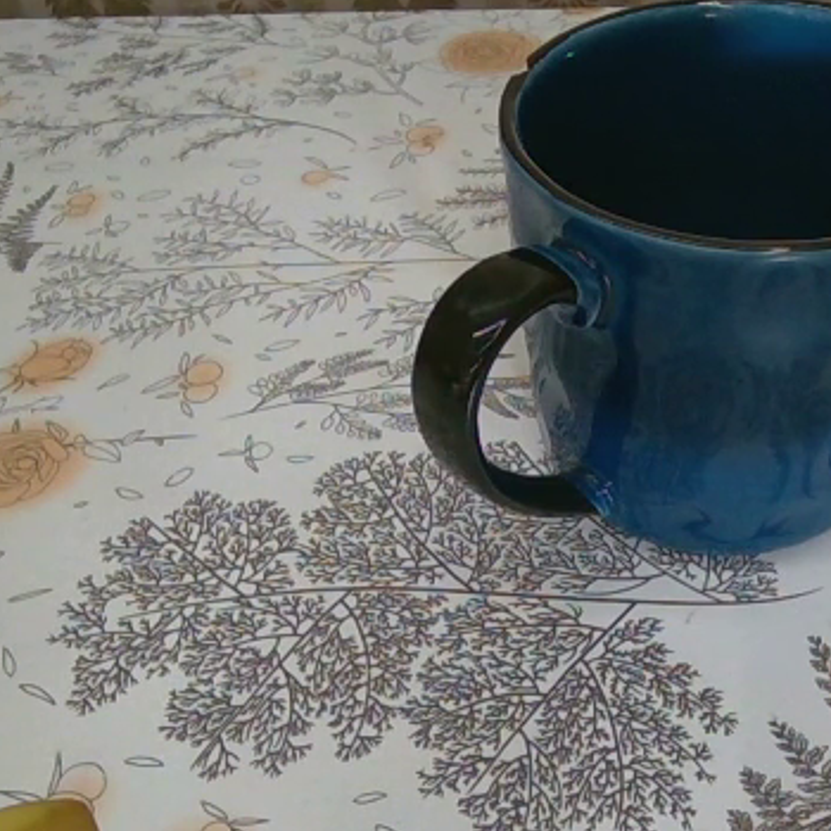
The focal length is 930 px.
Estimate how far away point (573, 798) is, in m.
0.17
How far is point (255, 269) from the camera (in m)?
0.28
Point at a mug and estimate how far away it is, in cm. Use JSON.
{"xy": [739, 276], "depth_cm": 13.8}
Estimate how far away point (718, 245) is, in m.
0.14
